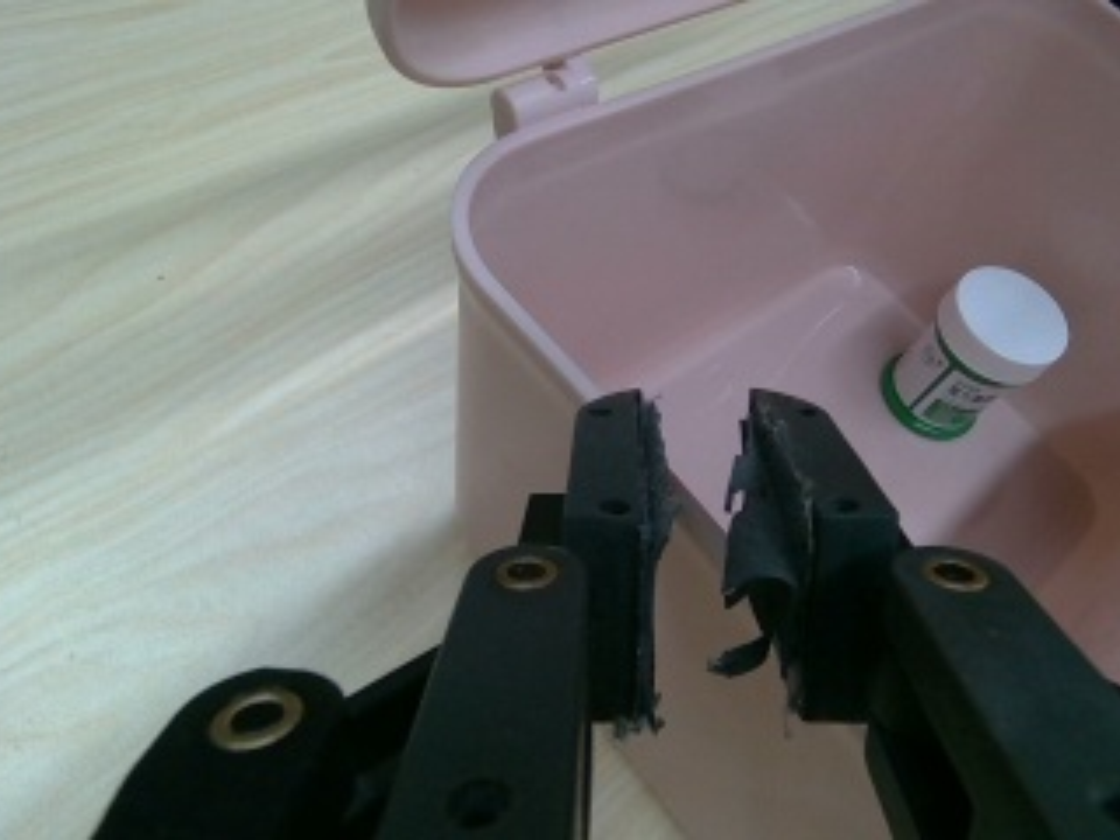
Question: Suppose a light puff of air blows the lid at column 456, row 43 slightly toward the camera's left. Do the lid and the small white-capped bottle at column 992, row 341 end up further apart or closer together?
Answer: Further apart.

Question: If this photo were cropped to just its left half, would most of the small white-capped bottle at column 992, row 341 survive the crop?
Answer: No.

